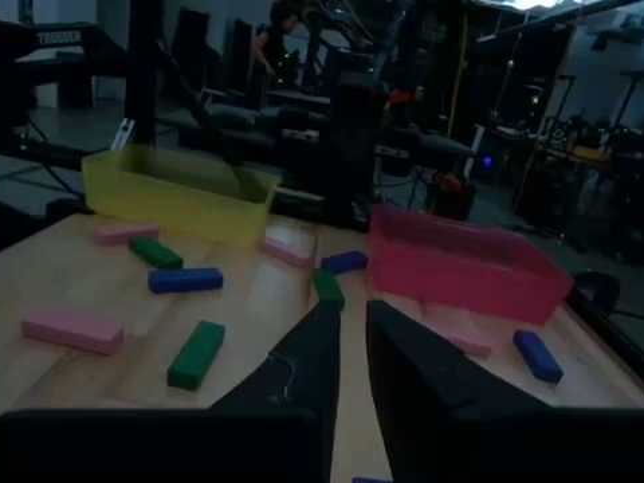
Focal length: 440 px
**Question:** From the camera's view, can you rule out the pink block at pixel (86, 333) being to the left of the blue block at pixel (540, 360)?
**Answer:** No

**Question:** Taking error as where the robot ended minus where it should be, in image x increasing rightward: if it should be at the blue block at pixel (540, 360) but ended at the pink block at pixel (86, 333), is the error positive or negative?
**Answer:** Negative

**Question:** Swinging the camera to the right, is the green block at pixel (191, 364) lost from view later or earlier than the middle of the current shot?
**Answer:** Earlier

